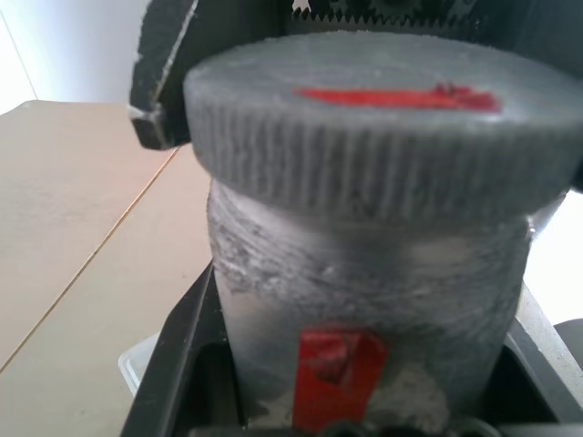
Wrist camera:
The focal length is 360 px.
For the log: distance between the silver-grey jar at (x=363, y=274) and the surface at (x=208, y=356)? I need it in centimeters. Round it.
3 centimetres.
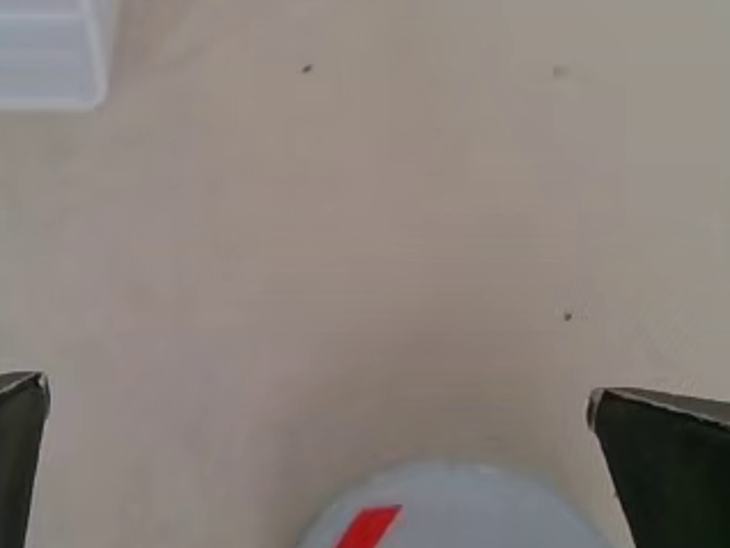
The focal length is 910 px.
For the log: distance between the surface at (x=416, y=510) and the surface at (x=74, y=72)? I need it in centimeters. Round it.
11 centimetres.
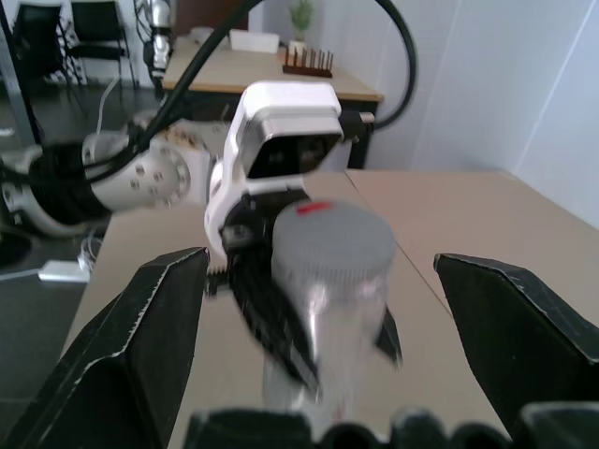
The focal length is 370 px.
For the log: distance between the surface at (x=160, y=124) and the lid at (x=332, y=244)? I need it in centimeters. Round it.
12 centimetres.
